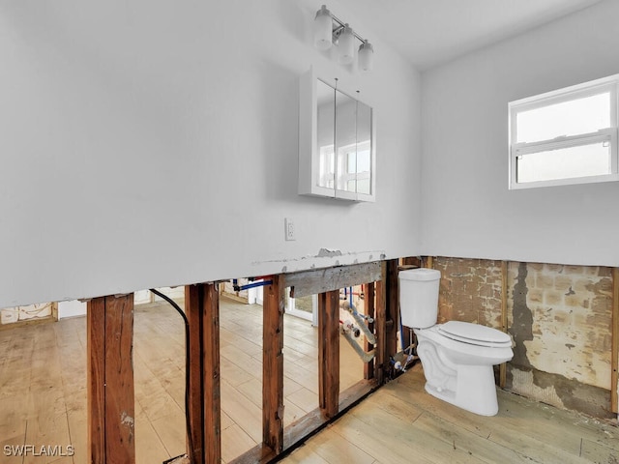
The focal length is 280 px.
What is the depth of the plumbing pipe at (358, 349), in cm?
212.0
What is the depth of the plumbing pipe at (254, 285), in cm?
139.7
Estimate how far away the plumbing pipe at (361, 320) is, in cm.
218.6
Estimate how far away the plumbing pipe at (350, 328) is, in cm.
230.7
